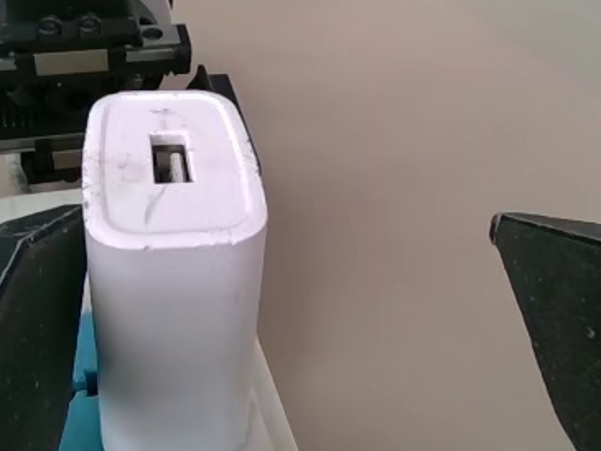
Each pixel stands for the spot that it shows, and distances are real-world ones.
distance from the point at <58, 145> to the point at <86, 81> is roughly 24 mm
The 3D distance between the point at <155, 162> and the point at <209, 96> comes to 21 mm.
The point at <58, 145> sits 183 mm from the camera.
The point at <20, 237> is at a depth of 75 mm.
